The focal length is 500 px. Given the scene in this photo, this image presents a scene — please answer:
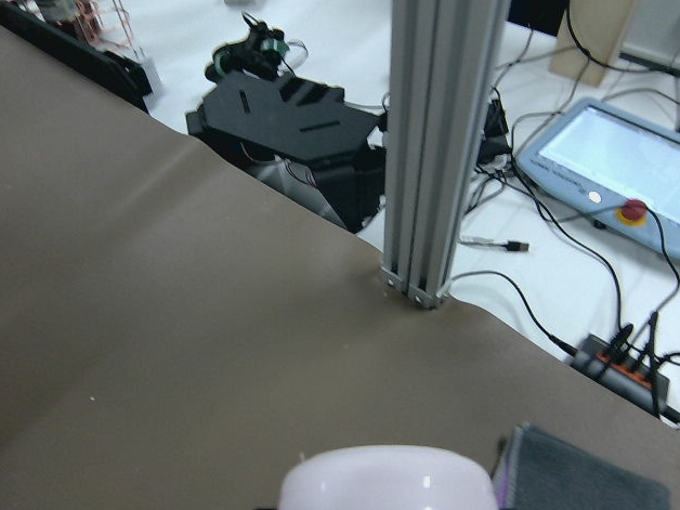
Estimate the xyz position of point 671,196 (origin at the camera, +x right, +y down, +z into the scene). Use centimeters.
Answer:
(45.1, -8.0, 67.7)

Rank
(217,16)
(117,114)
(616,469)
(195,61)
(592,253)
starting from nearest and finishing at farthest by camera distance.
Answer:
(616,469)
(592,253)
(117,114)
(195,61)
(217,16)

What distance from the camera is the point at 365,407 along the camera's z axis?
0.447 meters

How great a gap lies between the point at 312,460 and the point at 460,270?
1.825 ft

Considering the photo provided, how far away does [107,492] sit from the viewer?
16.33 inches

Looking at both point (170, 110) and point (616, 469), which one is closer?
point (616, 469)

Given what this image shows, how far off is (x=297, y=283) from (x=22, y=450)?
0.947 feet

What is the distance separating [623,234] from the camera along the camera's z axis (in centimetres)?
67.6

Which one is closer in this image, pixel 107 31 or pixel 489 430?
pixel 489 430

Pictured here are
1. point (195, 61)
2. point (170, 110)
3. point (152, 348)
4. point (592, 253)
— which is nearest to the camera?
point (152, 348)

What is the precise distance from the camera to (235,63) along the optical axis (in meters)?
0.790

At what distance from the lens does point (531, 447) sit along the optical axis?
40.7cm

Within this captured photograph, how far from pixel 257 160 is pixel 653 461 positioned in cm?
60.6

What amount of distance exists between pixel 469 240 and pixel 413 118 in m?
0.368

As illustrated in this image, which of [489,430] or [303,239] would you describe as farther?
[303,239]

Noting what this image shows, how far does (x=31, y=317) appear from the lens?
1.710 ft

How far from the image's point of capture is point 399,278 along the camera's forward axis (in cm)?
49.7

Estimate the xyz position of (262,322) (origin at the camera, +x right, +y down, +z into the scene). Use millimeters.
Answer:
(-78, 68, 505)

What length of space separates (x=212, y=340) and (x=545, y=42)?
0.864 meters

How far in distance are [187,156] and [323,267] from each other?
0.249 metres

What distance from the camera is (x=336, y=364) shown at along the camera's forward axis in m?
0.474

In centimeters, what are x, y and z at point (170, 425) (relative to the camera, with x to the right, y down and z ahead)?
(-15.1, 15.2, 44.7)

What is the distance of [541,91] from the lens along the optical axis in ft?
2.884
